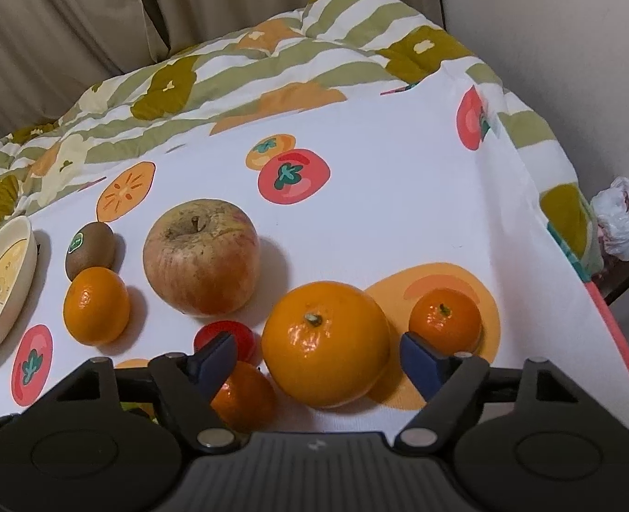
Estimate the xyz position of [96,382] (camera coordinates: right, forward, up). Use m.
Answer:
(-0.060, 0.077, -0.035)

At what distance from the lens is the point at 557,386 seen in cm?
6.9

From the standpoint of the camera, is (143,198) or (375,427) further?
(143,198)

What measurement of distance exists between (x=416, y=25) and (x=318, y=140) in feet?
2.25

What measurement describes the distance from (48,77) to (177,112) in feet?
3.23

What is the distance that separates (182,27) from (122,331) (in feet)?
4.11

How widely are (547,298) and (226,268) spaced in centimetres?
15.6

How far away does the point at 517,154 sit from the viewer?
172 millimetres

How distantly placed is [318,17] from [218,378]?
3.537ft

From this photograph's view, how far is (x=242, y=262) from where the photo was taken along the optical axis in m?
0.18

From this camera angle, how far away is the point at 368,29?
0.78 meters

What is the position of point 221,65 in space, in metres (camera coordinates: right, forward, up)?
(-0.234, 0.753, 0.478)

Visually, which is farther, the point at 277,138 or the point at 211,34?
the point at 211,34

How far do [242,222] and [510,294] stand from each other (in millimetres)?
152

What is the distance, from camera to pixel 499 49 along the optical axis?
0.79 meters

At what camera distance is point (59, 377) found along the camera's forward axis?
0.22 m

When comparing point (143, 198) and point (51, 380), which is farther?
point (143, 198)

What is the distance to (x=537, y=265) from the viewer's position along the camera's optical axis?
0.13 metres

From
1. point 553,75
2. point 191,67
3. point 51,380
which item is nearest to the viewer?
point 51,380

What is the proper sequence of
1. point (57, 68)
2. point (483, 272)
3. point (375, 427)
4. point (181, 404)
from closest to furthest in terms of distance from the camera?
point (181, 404) < point (375, 427) < point (483, 272) < point (57, 68)

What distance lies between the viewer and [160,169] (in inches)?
13.12

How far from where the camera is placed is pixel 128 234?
0.29m

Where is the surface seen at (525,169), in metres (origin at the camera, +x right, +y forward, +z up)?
(0.118, 0.163, 0.048)
